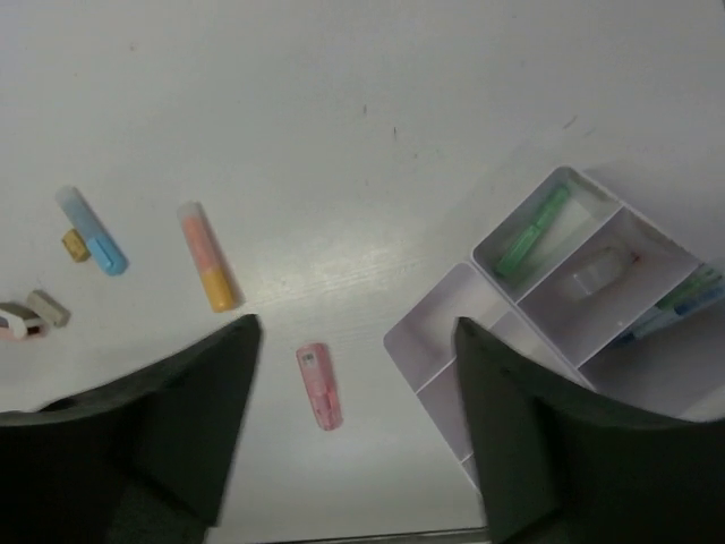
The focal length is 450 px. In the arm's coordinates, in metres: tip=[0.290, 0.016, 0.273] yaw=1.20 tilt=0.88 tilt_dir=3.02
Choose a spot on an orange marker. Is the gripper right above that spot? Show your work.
Orange marker: at (202, 248)
Going straight down, the gripper lands at: (450, 282)
Gap right in the image ≈ -0.247 m
Gap up in the image ≈ 0.031 m
Image right, in the arm's axes = (cos(yaw), sin(yaw)) = (cos(1.20), sin(1.20)) = (0.362, 0.932)
Image up, in the arm's axes = (-sin(yaw), cos(yaw)) = (-0.932, 0.362)
Move = gap right × image right + gap up × image up = -0.247 × (0.362, 0.932) + 0.031 × (-0.932, 0.362) = (-0.118, -0.219) m
Goal = tip + move = (0.290, 0.016) + (-0.118, -0.219) = (0.172, -0.203) m
Length of the move = √((-0.118)² + (-0.219)²) = 0.249 m
Lined up (within 0.02 m)? 0.249 ≥ 0.02, so no
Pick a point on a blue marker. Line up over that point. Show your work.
Blue marker: at (104, 249)
Going straight down, the gripper lands at: (450, 282)
Gap right in the image ≈ -0.374 m
Gap up in the image ≈ 0.029 m
Image right, in the arm's axes = (cos(yaw), sin(yaw)) = (cos(1.20), sin(1.20)) = (0.362, 0.932)
Image up, in the arm's axes = (-sin(yaw), cos(yaw)) = (-0.932, 0.362)
Move = gap right × image right + gap up × image up = -0.374 × (0.362, 0.932) + 0.029 × (-0.932, 0.362) = (-0.162, -0.338) m
Goal = tip + move = (0.290, 0.016) + (-0.162, -0.338) = (0.128, -0.322) m
Length of the move = √((-0.162)² + (-0.338)²) = 0.375 m
Already lined up (within 0.02 m)? 0.375 ≥ 0.02, so no
